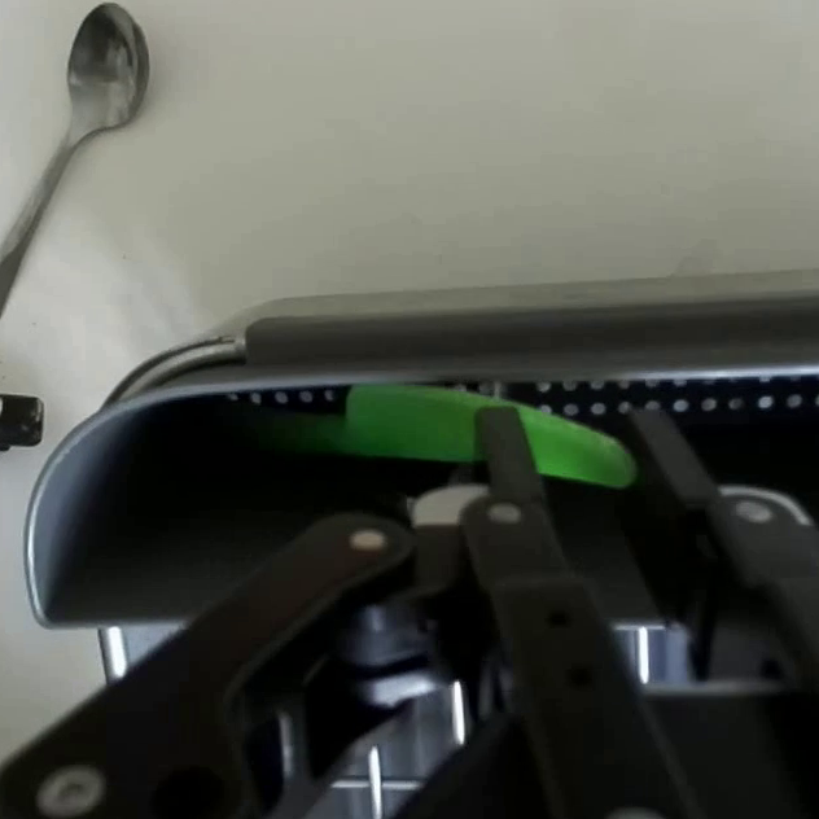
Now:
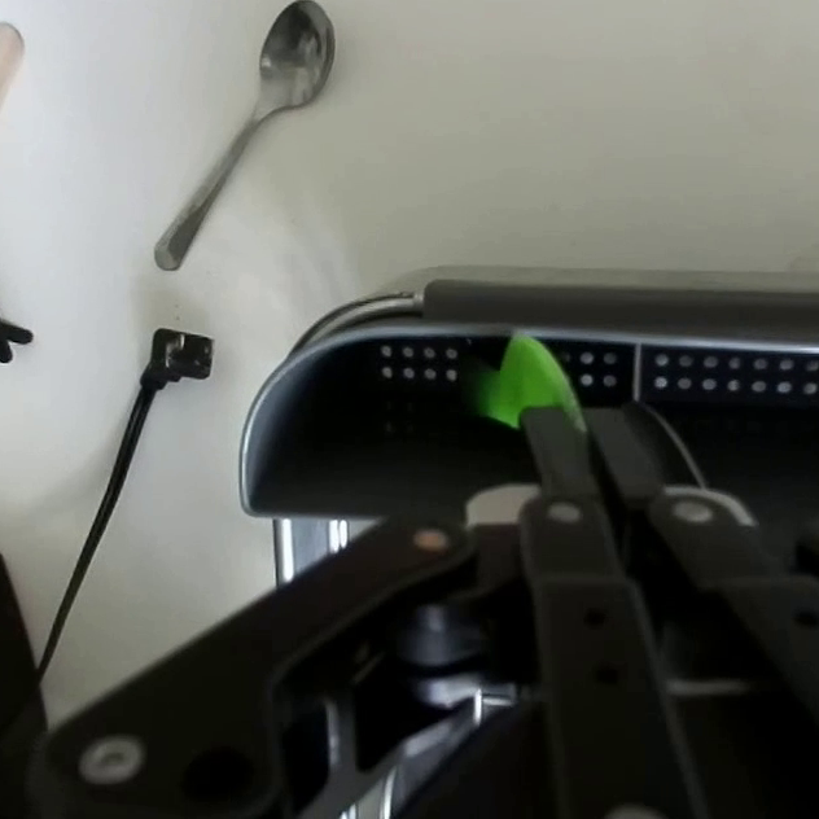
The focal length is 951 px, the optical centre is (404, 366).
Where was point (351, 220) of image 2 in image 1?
[189, 252]
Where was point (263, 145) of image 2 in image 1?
[81, 174]
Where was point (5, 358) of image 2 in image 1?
out of view
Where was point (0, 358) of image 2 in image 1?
out of view
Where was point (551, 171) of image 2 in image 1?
[407, 181]
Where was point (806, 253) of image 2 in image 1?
[691, 252]
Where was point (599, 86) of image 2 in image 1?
[450, 82]
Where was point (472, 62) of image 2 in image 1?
[307, 64]
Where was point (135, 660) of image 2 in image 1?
out of view
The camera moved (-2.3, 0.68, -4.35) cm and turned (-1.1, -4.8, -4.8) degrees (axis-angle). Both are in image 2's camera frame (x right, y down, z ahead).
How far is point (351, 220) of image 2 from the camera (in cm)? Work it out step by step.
Match in image 1: (189, 252)
Lens distortion: small
Corrected for the turn = (189, 252) rotated by (1.1, 4.8, 4.8) degrees = (282, 221)
Shift in x = 282 - 351 = -69 px
Pixels from centre = 282 - 404 = -122 px
Depth = (focal length * move right - pixels from centre * move ahead) / shift = (951 * (-2.3) - (-122) * (-4.35)) / (-69) = (-2187.3 - 530.7) / (-69) = -2718 / (-69) = 39.4 cm
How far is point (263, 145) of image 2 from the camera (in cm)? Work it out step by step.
Match in image 1: (81, 174)
Lens distortion: small
Corrected for the turn = (81, 174) rotated by (1.1, 4.8, 4.8) degrees = (184, 137)
Shift in x = 184 - 263 = -79 px
Pixels from centre = 184 - 404 = -220 px
Depth = (focal length * move right - pixels from centre * move ahead) / shift = (951 * (-2.3) - (-220) * (-4.35)) / (-79) = (-2187.3 - 957) / (-79) = -3144.3 / (-79) = 39.8 cm
